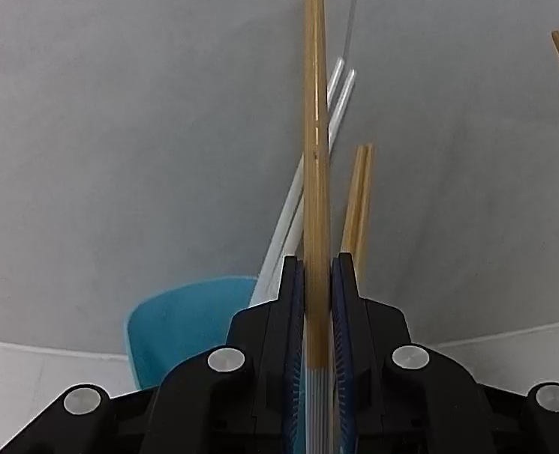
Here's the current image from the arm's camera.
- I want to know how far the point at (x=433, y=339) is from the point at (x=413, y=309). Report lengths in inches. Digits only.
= 2
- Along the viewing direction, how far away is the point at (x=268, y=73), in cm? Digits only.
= 22
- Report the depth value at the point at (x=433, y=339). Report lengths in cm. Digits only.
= 36
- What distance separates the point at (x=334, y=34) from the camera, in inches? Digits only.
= 8
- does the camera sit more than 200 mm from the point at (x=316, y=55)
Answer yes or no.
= No.
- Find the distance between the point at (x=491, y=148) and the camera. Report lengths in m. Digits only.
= 0.26
